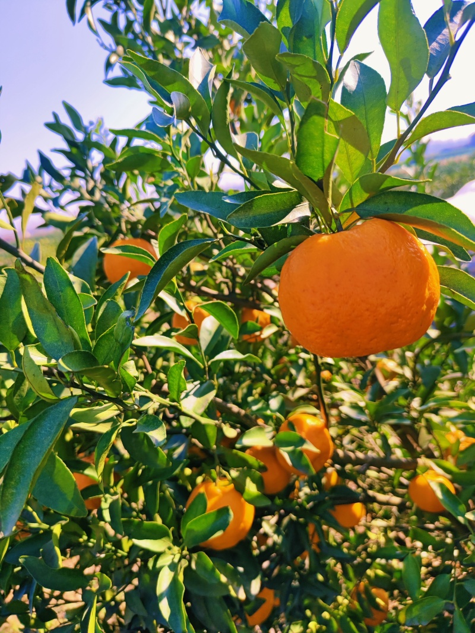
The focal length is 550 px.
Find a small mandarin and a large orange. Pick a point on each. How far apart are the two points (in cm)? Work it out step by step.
Small mandarin: at (224, 500), depth ≈ 44.6 cm
Large orange: at (360, 290), depth ≈ 29.9 cm
Difference in the image plane ≈ 18.0 cm
Depth difference = 44.6 - 29.9 = 14.7 cm
Distance = √(difference in the image plane² + depth difference²) = √(18.0² + 14.7²) = 23.2 cm
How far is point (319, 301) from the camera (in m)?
0.303
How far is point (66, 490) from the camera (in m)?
0.311
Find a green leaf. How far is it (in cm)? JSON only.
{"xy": [44, 317], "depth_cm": 31.2}
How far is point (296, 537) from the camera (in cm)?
54.2
